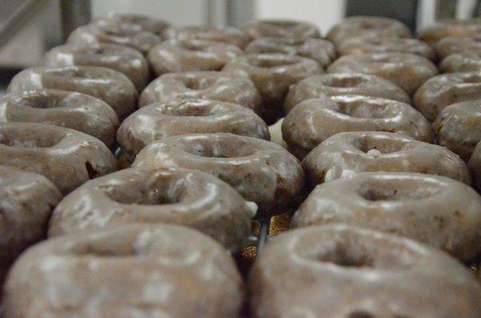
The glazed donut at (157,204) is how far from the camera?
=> 462 millimetres
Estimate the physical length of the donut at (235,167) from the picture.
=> 83 millimetres
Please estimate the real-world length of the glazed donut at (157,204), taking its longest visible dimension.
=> 88 millimetres
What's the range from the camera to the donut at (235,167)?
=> 491 millimetres
